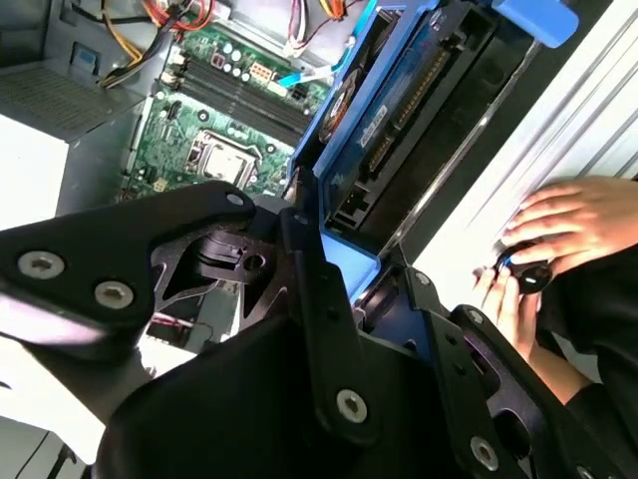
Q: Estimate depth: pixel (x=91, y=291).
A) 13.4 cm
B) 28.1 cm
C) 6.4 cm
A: C) 6.4 cm
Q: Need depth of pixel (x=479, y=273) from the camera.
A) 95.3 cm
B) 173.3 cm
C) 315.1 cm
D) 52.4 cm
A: D) 52.4 cm
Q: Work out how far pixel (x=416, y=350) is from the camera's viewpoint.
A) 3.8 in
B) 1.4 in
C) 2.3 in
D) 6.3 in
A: A) 3.8 in
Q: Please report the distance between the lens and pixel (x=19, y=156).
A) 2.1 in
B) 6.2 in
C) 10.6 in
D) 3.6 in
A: C) 10.6 in
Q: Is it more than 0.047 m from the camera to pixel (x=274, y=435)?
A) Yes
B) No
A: A) Yes
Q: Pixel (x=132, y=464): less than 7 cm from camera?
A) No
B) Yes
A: B) Yes
